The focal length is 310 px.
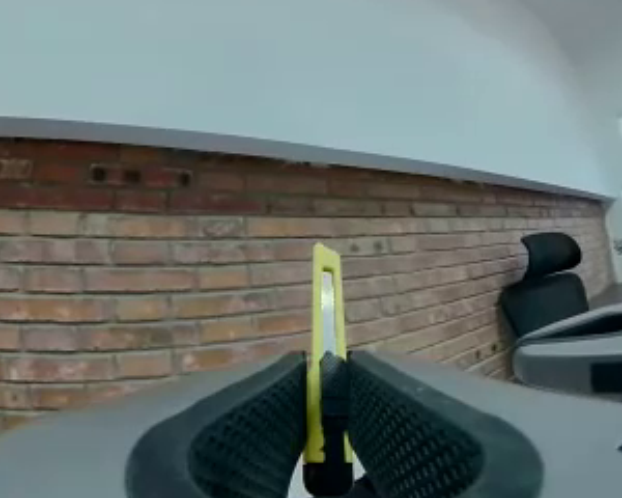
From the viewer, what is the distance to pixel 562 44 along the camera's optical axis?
215.6 centimetres

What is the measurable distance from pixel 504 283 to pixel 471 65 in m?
0.984

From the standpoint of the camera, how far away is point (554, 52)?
195.9 centimetres

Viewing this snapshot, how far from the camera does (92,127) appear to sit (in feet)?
1.767

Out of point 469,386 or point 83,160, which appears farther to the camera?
point 83,160

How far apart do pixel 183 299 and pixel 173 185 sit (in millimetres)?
267

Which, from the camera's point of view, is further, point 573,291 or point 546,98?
point 546,98

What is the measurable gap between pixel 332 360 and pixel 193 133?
629 millimetres

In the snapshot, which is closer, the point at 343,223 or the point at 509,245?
the point at 343,223

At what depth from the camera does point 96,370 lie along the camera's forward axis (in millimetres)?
583

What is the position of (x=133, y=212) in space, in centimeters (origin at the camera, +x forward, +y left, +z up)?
(65.8, 40.2, 7.3)

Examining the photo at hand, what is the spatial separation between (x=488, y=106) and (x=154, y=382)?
4.935 feet

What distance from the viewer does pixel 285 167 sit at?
83.9 centimetres

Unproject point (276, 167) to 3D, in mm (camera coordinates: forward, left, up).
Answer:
(827, 95, 222)

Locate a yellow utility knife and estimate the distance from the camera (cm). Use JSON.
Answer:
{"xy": [324, 347], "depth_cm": 12.5}

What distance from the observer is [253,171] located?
79.8cm

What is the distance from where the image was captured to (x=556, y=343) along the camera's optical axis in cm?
16.4

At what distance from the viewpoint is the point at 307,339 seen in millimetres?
787
